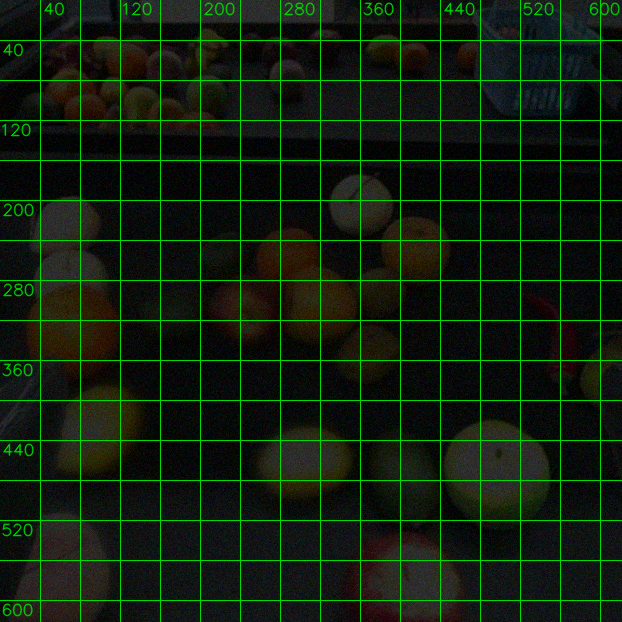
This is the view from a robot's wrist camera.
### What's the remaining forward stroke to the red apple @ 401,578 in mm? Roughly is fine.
181 millimeters

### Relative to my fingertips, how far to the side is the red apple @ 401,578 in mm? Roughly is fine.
Right by 75 millimeters

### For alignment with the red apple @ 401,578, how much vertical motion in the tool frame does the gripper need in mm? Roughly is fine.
Down by 339 millimeters

